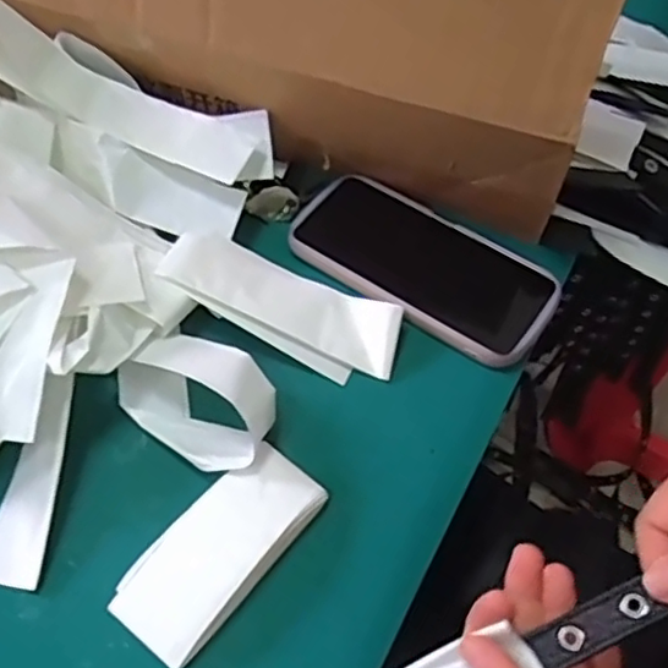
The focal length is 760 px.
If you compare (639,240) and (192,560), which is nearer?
(192,560)

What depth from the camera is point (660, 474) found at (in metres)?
1.120

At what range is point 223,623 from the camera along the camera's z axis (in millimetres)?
363

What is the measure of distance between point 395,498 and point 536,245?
21.3 cm

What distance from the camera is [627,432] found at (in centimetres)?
109.4

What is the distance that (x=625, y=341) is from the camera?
0.919 meters

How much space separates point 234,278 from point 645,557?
26.9 centimetres

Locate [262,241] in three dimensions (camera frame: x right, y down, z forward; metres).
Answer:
(-0.050, -0.064, 0.524)

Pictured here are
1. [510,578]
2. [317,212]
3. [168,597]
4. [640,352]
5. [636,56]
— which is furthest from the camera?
[640,352]

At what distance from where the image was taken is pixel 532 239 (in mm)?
522

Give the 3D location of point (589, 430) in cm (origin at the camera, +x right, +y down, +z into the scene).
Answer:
(37.2, 14.1, 112.2)

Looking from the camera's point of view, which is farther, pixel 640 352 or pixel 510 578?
pixel 640 352

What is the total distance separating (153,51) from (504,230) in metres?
0.264

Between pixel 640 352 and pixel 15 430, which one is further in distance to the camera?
pixel 640 352

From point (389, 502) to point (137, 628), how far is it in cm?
14.4

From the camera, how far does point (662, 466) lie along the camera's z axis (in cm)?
111.4

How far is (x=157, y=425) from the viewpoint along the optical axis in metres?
0.421

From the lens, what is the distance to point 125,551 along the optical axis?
38.6 cm

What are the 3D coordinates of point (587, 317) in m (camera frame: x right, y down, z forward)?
(0.292, -0.019, 0.891)

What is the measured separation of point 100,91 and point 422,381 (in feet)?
0.947

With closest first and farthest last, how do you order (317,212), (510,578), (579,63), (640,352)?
(510,578) → (579,63) → (317,212) → (640,352)

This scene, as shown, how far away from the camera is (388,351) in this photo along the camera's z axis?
1.503 ft

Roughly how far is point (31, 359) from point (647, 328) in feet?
2.410
